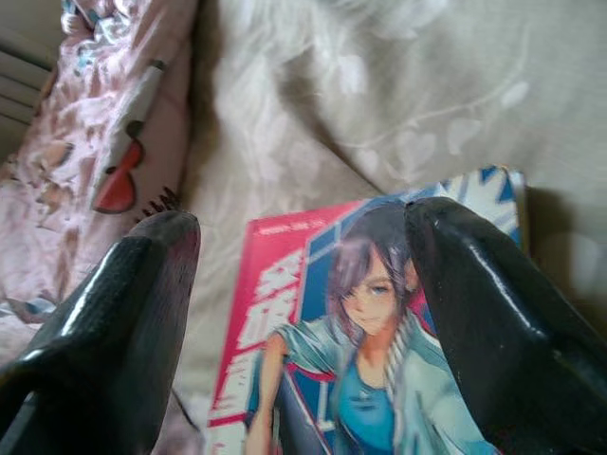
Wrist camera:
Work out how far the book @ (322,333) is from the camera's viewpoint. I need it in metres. Roughly 0.16 metres.
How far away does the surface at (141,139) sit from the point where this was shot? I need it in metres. Roughly 0.32 metres.
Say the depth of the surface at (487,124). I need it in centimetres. Roughly 14 centimetres.
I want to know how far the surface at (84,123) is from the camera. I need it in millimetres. Roughly 840 millimetres.
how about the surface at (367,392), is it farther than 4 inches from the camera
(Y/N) Y.
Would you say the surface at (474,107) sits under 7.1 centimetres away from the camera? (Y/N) N.
